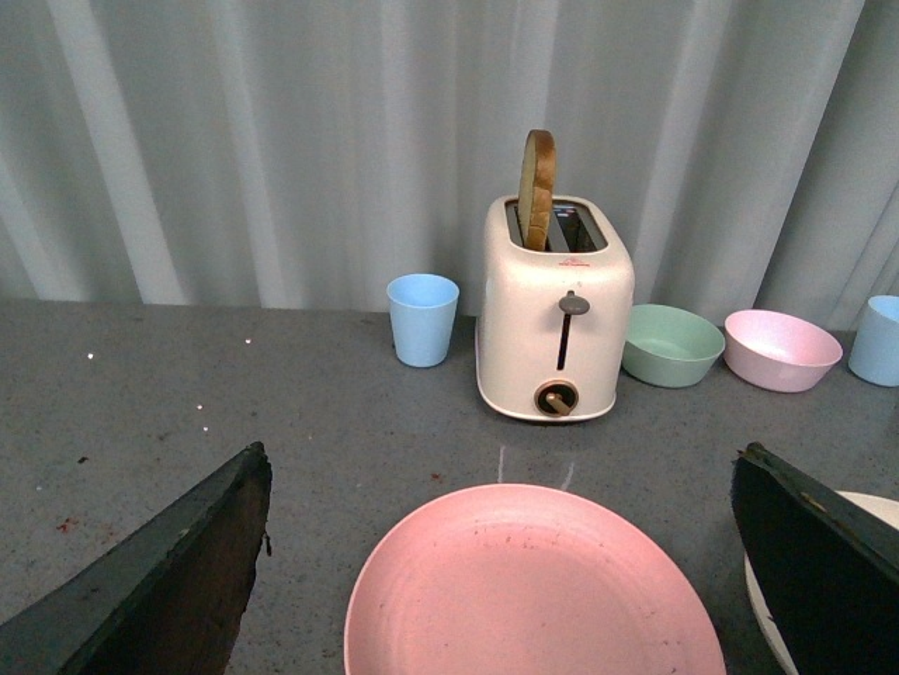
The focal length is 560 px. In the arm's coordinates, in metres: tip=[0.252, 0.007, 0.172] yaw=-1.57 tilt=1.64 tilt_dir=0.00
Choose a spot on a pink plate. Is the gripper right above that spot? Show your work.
Pink plate: pixel (534, 592)
Spot straight below the gripper: below the picture
Gap right in the picture ~ 0.058 m
Gap up in the picture ~ 0.196 m
Picture right, in the arm's axes = (cos(yaw), sin(yaw)) = (cos(-1.57), sin(-1.57)) = (0.001, -1.000)
Picture up, in the arm's axes = (-sin(yaw), cos(yaw)) = (1.000, 0.001)
Move = gap right * picture right + gap up * picture up = 0.058 * (0.001, -1.000) + 0.196 * (1.000, 0.001) = (0.196, -0.058) m
New position = tip + move = (0.252, 0.007) + (0.196, -0.058) = (0.448, -0.051) m
Length of the move = sqrt(0.196**2 + (-0.058)**2) = 0.204 m
Lined up (within 0.02 m)? 0.204 >= 0.02, so no
